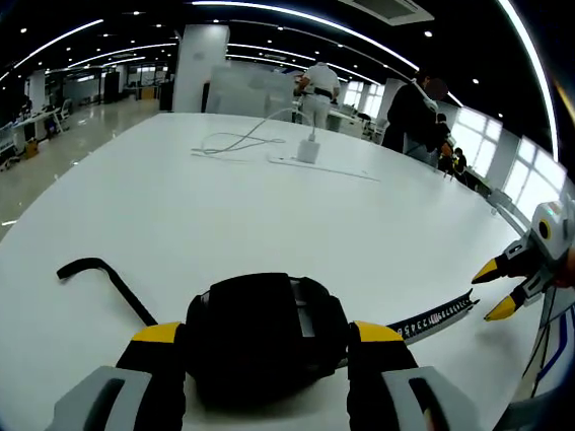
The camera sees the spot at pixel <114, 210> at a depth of 21.3 cm.
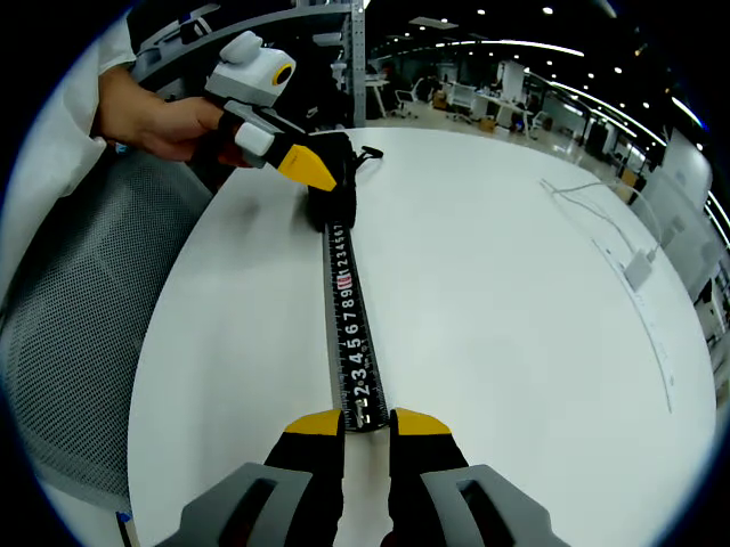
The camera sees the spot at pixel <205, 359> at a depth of 14.5 cm.
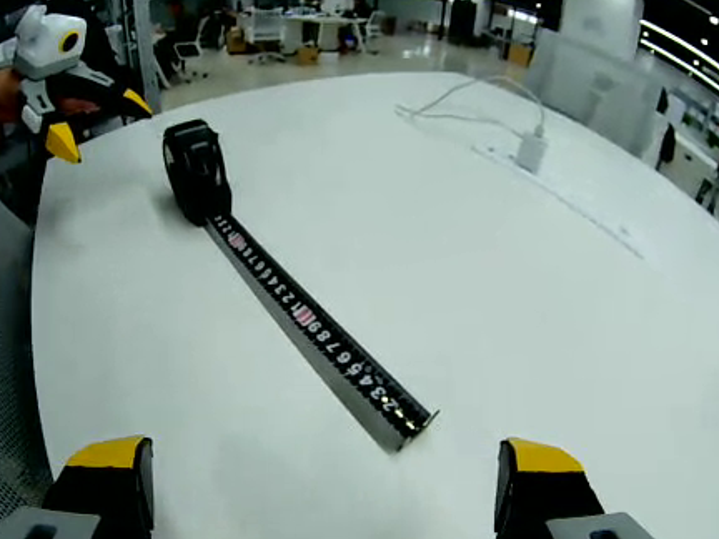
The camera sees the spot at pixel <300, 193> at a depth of 32.7 cm.
